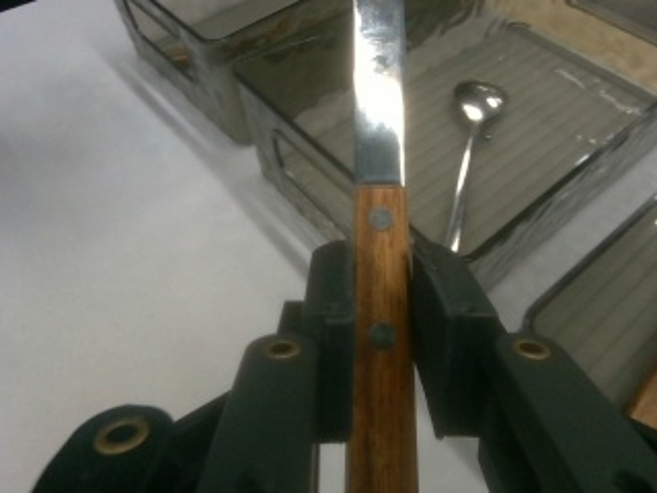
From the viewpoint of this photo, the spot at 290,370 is 0.062 meters away.
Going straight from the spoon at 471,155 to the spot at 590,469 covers 0.261 meters.
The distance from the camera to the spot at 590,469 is 0.045 meters.
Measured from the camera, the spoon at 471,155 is 0.284 meters away.
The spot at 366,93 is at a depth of 0.103 meters.
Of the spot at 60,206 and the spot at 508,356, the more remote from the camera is the spot at 60,206.
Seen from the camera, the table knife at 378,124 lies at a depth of 0.099 meters.
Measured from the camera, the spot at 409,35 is 0.306 meters away.
